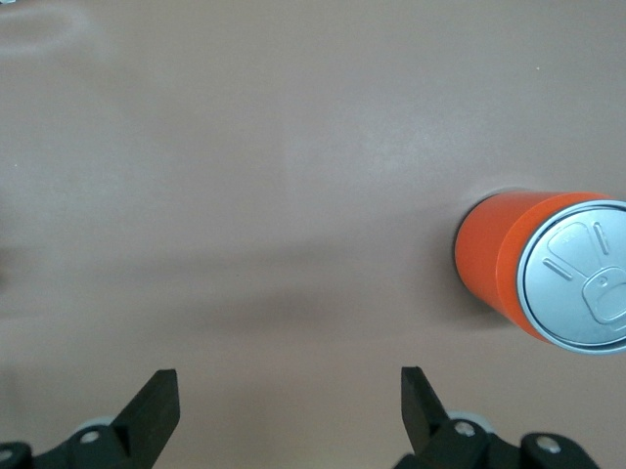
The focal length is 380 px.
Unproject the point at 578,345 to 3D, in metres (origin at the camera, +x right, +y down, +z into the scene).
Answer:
(0.280, 0.117, 0.399)

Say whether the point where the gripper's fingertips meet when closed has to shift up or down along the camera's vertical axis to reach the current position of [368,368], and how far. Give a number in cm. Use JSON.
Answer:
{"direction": "down", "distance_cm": 16.3}

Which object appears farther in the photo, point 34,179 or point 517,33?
point 34,179

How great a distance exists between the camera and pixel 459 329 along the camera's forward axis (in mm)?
614

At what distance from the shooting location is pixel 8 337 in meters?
0.680

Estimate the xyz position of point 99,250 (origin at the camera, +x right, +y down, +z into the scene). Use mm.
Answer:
(-371, 25, 646)

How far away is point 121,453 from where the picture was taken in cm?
8.9

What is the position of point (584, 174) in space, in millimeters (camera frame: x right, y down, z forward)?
(409, -94, 570)

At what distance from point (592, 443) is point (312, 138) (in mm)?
677

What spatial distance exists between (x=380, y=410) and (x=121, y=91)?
26.87 inches

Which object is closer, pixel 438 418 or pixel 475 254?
pixel 438 418

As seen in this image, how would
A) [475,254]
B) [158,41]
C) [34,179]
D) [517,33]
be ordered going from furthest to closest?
[34,179] > [158,41] > [517,33] > [475,254]

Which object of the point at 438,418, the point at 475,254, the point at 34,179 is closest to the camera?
the point at 438,418

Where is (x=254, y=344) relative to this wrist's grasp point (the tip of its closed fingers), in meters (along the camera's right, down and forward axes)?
(-0.093, 0.125, 0.480)

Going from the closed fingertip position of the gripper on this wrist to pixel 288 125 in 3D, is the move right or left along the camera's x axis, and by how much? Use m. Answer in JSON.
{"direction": "left", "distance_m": 0.032}

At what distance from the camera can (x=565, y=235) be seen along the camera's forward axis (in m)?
0.384

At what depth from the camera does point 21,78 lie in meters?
0.621

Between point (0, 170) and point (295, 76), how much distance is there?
0.530 m

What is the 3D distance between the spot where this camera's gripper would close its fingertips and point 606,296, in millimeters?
383

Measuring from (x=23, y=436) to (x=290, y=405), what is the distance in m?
0.509

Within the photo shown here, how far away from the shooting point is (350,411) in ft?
2.117

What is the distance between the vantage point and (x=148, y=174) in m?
0.623

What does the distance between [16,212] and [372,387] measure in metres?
0.683

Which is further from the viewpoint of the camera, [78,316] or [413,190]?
[78,316]

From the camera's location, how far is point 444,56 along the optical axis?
0.566 metres

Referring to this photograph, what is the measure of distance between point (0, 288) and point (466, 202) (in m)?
0.814

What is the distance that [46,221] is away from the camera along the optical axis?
0.647 metres
